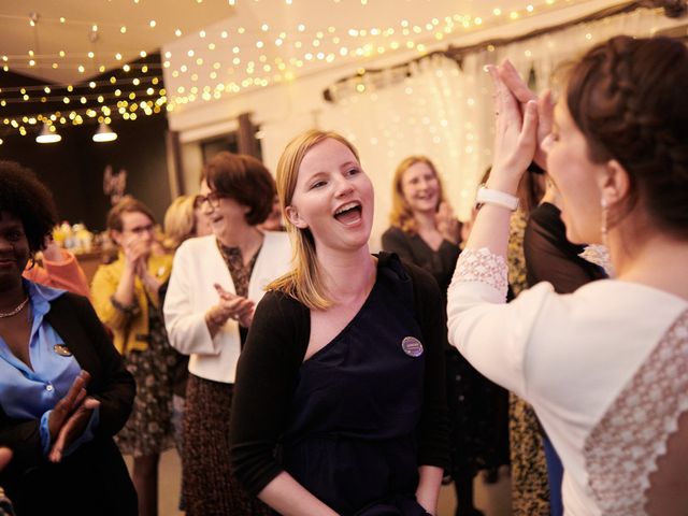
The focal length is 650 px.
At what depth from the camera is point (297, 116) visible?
19.9 ft

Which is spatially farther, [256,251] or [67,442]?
[256,251]

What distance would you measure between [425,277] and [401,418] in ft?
1.23

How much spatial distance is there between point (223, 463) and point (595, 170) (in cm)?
191

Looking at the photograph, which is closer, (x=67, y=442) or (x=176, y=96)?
(x=67, y=442)

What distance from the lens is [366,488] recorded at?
140 cm

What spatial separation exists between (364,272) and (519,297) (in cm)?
67

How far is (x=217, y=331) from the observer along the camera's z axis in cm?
242

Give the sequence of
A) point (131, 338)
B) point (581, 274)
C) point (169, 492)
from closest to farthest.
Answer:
1. point (581, 274)
2. point (131, 338)
3. point (169, 492)

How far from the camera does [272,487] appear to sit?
4.59ft

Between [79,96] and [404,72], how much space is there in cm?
252

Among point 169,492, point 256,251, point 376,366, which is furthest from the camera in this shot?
point 169,492

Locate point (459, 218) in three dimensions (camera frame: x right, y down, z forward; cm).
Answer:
(87, -30, 492)

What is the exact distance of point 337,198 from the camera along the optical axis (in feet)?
5.05

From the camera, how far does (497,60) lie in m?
4.66

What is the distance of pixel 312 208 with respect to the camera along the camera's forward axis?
154 cm

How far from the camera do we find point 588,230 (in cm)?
94

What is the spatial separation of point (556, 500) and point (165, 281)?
193 cm

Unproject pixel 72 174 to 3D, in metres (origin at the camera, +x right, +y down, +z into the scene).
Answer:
(-2.86, -0.88, 6.86)

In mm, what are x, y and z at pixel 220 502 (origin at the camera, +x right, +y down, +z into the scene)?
(-451, 897, 2387)

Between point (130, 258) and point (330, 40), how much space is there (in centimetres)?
321

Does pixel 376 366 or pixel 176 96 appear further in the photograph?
pixel 176 96

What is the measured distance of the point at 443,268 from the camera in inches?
131
